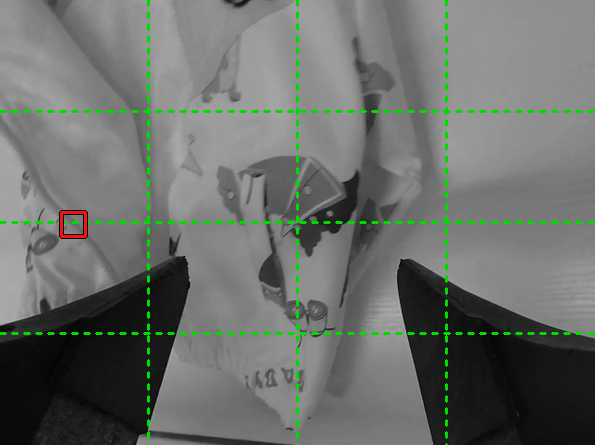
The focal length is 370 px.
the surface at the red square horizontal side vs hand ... left
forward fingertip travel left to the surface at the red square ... 8.2 centimeters
